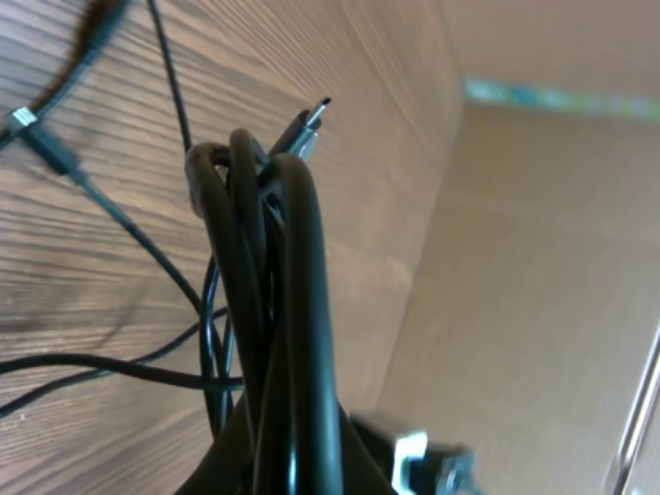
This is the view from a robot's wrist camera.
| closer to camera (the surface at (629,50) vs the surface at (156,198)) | the surface at (156,198) |
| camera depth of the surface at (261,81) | 33.7 cm |
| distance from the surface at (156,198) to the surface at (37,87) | 9.4 cm |
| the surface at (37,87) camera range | 19.3 cm |
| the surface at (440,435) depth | 90.8 cm |
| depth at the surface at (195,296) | 33.4 cm |
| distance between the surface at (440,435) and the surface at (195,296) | 74.0 cm |
